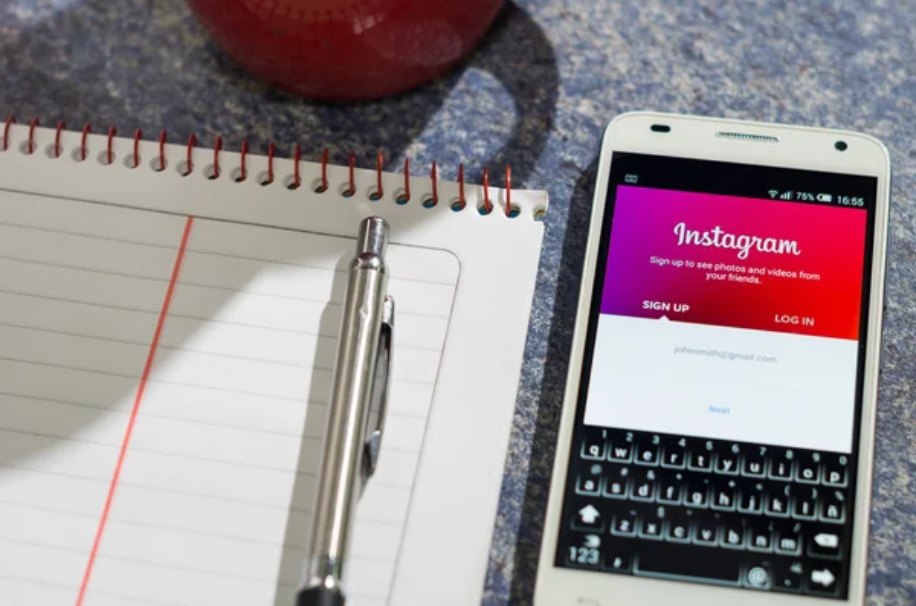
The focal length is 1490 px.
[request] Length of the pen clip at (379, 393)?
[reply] Roughly 4cm at its longest.
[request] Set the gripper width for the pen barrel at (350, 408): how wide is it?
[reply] 1cm
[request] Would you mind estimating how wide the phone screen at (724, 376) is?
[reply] About 6cm across.
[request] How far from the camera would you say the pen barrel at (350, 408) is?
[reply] I'd say 34cm.
